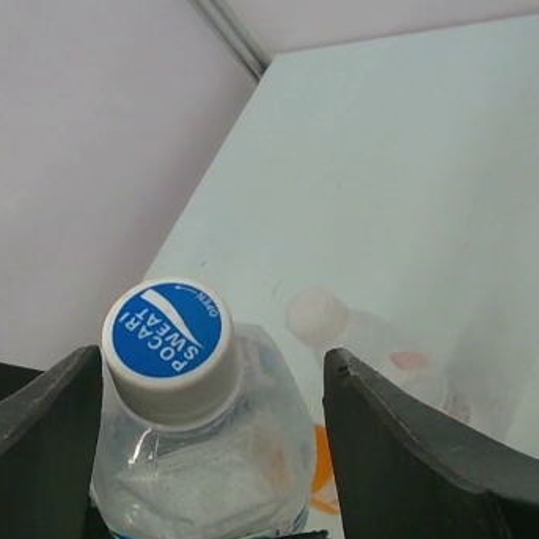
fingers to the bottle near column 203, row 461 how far 4 cm
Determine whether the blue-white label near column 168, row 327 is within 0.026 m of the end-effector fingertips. yes
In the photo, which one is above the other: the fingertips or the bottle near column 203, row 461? the fingertips
